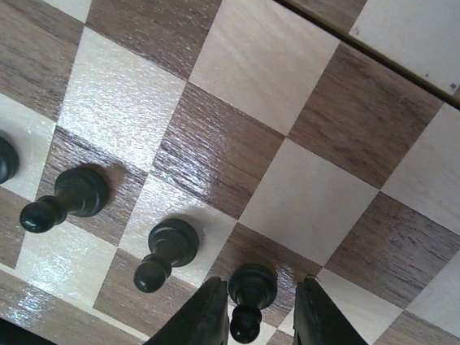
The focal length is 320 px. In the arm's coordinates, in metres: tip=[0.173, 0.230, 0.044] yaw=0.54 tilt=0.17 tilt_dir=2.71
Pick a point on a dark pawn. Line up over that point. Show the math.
Dark pawn: pixel (172, 240)
Spot straight below the gripper: (264, 296)
Gap right in the picture ≈ -0.027 m
Gap up in the picture ≈ 0.016 m
Picture right, in the arm's axes = (cos(yaw), sin(yaw)) = (cos(0.54), sin(0.54)) = (0.858, 0.514)
Picture up, in the arm's axes = (-sin(yaw), cos(yaw)) = (-0.514, 0.858)
Move = gap right · picture right + gap up · picture up = -0.027 · (0.858, 0.514) + 0.016 · (-0.514, 0.858) = (-0.031, 0.000) m
Target = tip + move = (0.173, 0.230) + (-0.031, 0.000) = (0.142, 0.230) m
Distance to move = √((-0.031)² + 0.000²) = 0.031 m
Already lined up (within 0.02 m)? 0.031 ≥ 0.02, so no
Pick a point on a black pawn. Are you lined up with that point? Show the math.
Black pawn: pixel (252, 286)
Spot straight below the gripper: (264, 296)
Gap right in the picture ≈ -0.003 m
Gap up in the picture ≈ 0.002 m
Picture right, in the arm's axes = (cos(yaw), sin(yaw)) = (cos(0.54), sin(0.54)) = (0.858, 0.514)
Picture up, in the arm's axes = (-sin(yaw), cos(yaw)) = (-0.514, 0.858)
Move = gap right · picture right + gap up · picture up = -0.003 · (0.858, 0.514) + 0.002 · (-0.514, 0.858) = (-0.004, 0.000) m
Target = tip + move = (0.173, 0.230) + (-0.004, 0.000) = (0.169, 0.230) m
Distance to move = √((-0.004)² + 0.000²) = 0.004 m
Lined up (within 0.02 m)? 0.004 < 0.02, so yes
